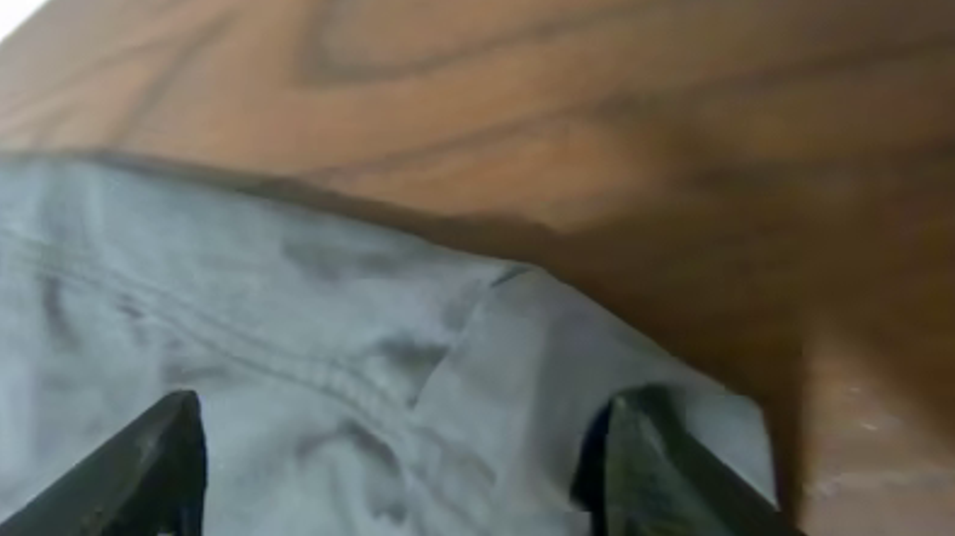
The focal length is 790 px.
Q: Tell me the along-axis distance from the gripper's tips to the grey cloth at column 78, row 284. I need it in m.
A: Approximately 0.166 metres.
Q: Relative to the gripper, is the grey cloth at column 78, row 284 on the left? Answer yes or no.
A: Yes.
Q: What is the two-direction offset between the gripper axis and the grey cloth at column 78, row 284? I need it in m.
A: Left by 0.119 metres, down by 0.084 metres.
